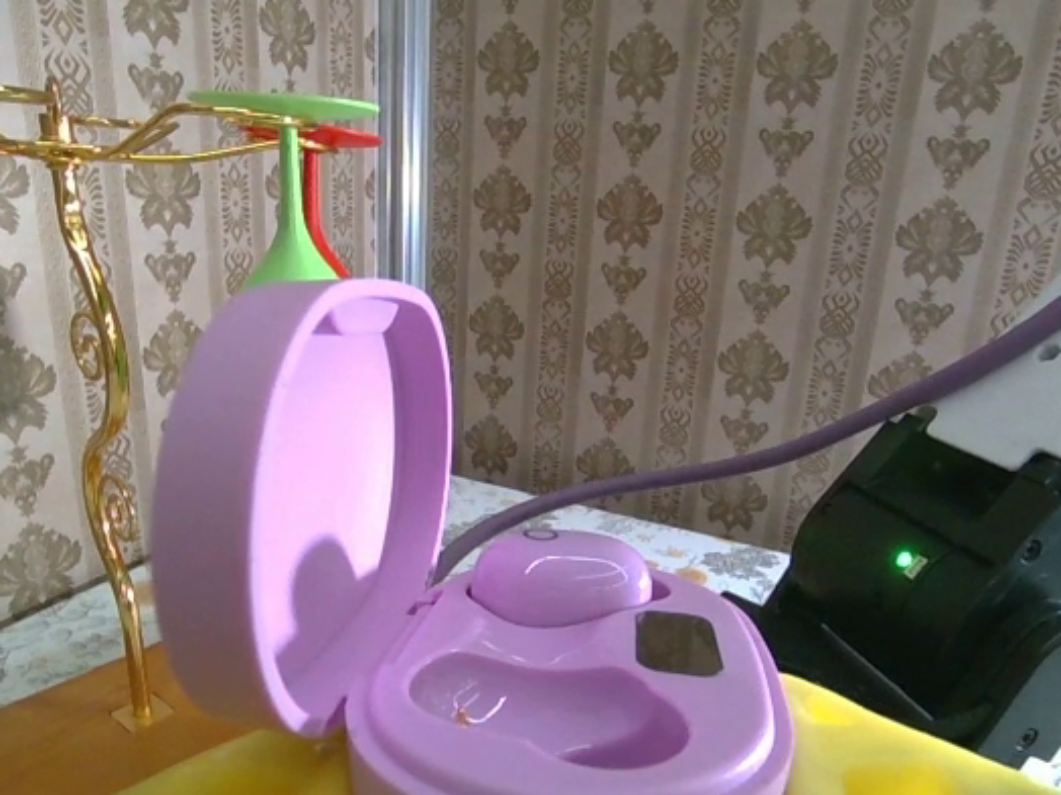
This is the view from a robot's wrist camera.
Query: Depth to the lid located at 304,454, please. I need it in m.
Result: 0.079 meters
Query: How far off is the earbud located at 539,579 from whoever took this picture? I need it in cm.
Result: 8.8 centimeters
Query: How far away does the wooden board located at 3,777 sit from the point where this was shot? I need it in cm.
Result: 38.9 centimeters
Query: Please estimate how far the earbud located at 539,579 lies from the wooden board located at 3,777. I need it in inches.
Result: 17.1 inches
